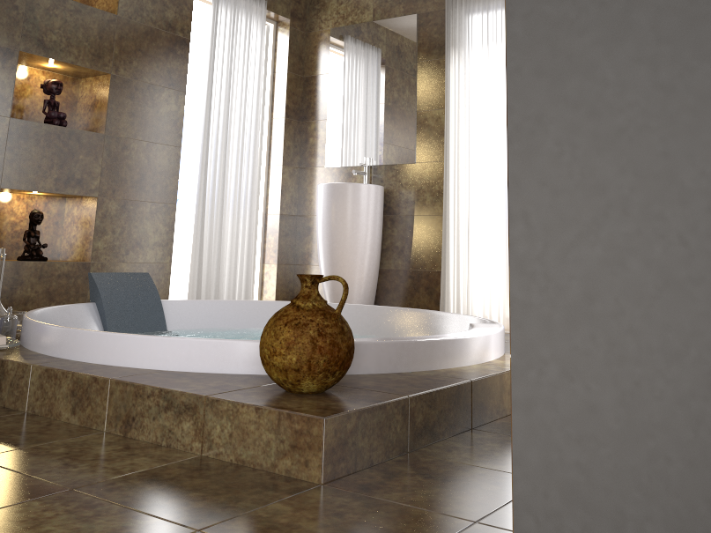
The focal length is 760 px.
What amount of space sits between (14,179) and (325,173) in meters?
2.34

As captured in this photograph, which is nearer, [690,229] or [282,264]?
[690,229]

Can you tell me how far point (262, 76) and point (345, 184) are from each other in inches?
50.7

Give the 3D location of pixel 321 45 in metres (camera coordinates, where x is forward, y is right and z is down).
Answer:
(5.69, -0.27, -1.68)

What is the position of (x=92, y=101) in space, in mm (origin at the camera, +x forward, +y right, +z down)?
(4391, -1555, -948)

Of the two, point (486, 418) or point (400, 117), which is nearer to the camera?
point (486, 418)

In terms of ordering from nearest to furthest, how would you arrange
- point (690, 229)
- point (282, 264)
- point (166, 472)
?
point (690, 229) < point (166, 472) < point (282, 264)

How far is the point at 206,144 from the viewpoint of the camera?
4.91 meters

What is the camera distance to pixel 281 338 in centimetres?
185

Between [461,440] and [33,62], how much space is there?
3.24m

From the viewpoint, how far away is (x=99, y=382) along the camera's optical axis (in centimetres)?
205

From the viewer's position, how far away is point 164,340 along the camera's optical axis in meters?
2.19

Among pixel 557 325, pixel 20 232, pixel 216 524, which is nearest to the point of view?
pixel 557 325

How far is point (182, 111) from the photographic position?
4.78 m

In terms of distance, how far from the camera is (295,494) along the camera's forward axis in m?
1.59

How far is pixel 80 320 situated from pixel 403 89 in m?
2.87

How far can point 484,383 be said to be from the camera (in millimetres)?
2271

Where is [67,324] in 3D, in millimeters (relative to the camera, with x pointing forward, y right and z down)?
(3135, -1131, 218)

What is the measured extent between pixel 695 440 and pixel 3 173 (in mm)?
3818

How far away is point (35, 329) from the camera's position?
248 centimetres

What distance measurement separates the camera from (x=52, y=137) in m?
4.04

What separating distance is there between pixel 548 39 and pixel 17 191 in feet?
12.7

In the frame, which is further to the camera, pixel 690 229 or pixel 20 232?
pixel 20 232
